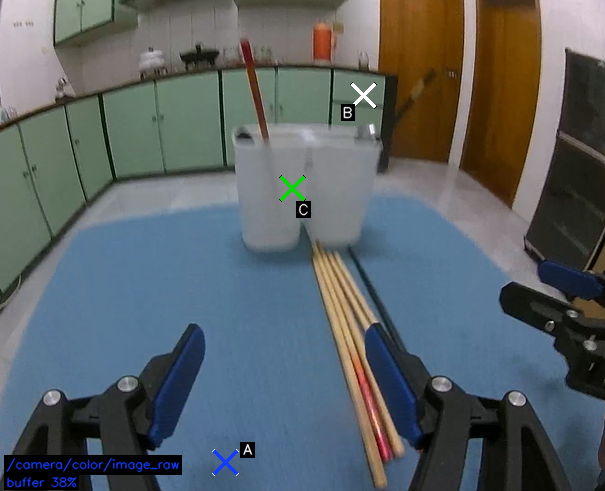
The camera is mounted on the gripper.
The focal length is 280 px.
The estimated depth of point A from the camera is 12.9cm.
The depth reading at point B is 173.8cm.
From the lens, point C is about 27.5cm away.
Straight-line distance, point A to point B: 204.4cm.
